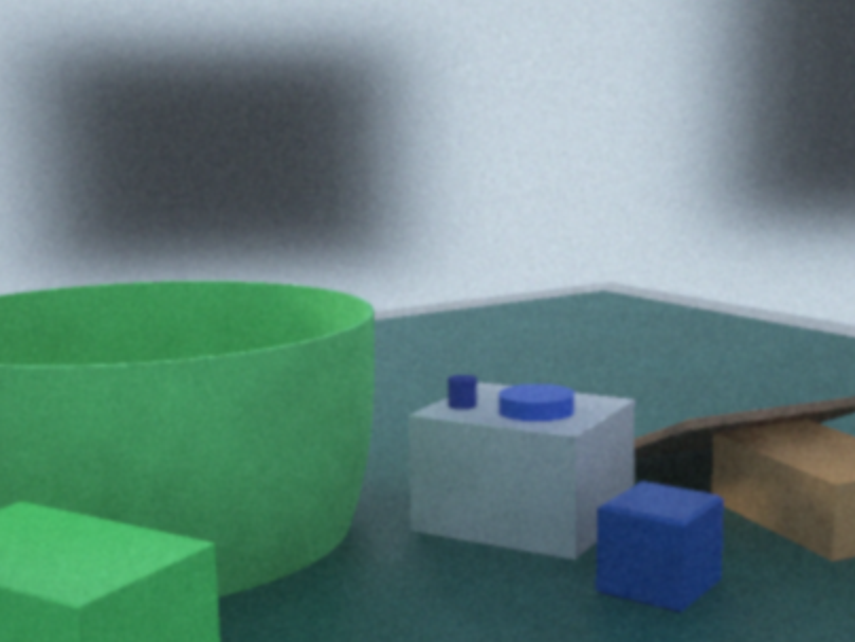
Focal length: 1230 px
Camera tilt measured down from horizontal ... 10 degrees
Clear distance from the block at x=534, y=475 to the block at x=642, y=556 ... 2 centimeters
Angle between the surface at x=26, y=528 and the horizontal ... 0 degrees
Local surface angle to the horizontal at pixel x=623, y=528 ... 90 degrees
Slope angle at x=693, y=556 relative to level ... 90 degrees
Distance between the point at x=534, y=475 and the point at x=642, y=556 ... 6 centimeters
